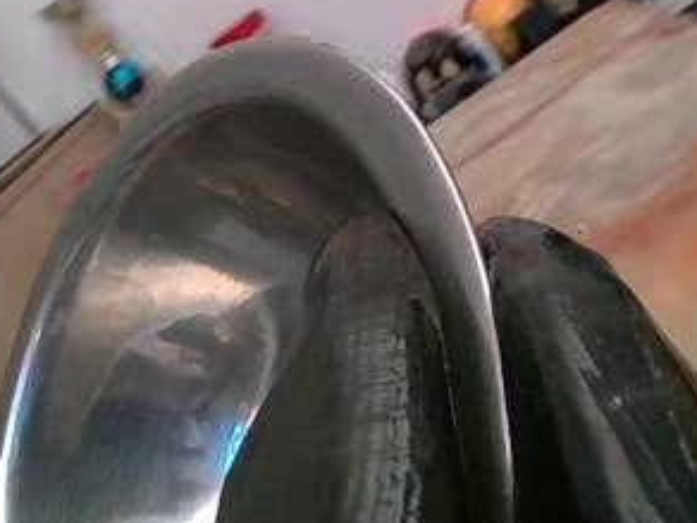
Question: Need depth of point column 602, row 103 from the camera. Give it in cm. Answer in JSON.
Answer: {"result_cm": 62.9}

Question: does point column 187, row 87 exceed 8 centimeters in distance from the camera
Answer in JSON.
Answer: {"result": true}

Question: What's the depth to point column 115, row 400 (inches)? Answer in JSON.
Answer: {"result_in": 6.4}

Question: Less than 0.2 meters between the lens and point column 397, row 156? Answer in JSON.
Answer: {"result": true}

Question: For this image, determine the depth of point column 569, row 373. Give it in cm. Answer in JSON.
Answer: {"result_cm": 6.8}

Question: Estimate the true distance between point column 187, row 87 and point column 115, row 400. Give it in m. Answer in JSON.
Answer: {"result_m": 0.054}

